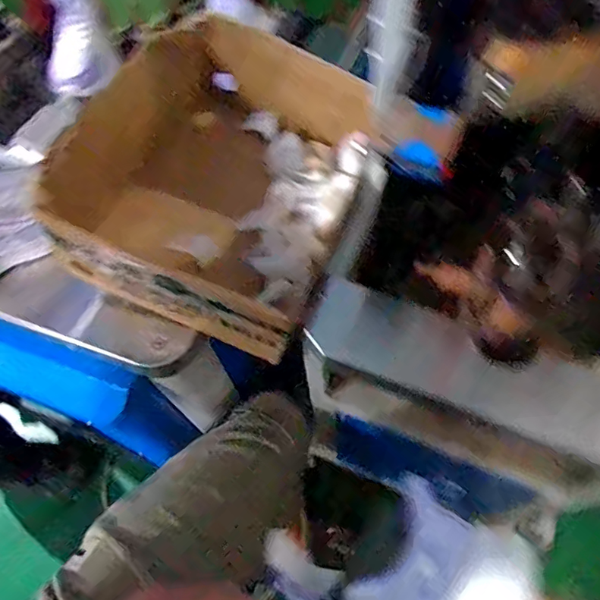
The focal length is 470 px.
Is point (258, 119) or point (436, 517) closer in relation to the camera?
point (436, 517)

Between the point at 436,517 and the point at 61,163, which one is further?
the point at 61,163

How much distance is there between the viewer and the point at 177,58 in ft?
1.703

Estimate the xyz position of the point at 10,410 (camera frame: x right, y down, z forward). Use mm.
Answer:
(-635, 244, 1115)

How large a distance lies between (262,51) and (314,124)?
0.117 m

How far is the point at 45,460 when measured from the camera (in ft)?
4.016

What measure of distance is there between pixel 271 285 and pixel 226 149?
21.7 cm

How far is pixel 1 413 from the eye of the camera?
3.624 feet

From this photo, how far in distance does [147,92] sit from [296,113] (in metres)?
0.200

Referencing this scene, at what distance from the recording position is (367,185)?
484 mm

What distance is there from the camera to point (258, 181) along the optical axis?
2.219 feet

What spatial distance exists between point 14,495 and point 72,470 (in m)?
0.127

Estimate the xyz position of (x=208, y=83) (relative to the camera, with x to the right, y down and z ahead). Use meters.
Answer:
(-0.105, -0.254, 0.563)

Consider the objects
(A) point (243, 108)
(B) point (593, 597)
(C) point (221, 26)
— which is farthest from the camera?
(B) point (593, 597)

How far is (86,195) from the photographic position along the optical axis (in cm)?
54.5

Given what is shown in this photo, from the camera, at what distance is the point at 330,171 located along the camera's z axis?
0.589 m

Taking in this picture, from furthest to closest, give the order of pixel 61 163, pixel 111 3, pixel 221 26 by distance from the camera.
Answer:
1. pixel 111 3
2. pixel 221 26
3. pixel 61 163

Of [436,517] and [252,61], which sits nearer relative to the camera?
[436,517]

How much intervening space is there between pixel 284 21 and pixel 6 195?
0.497 meters

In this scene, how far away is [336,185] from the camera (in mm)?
578

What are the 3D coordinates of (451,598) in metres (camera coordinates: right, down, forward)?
(0.096, 0.186, 0.289)

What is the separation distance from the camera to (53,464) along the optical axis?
4.074 feet

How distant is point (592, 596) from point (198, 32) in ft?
4.250
